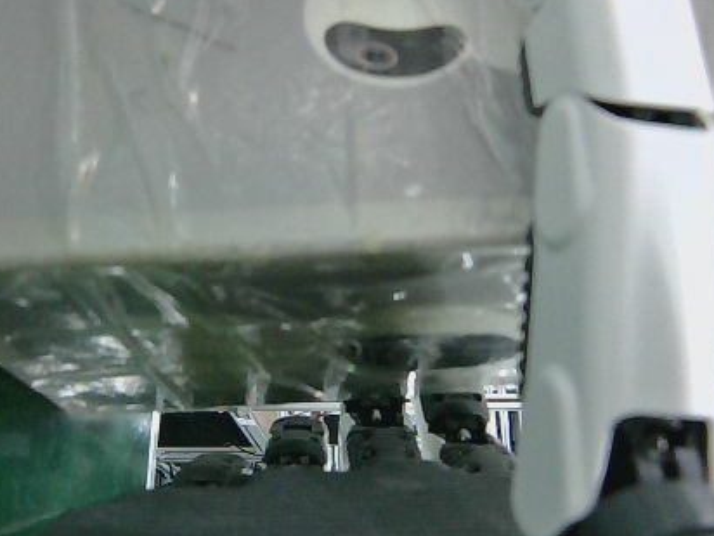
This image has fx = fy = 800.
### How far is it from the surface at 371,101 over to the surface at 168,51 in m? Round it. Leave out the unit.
0.03

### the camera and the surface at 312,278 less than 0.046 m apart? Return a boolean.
false

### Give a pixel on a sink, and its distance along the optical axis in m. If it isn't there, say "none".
none

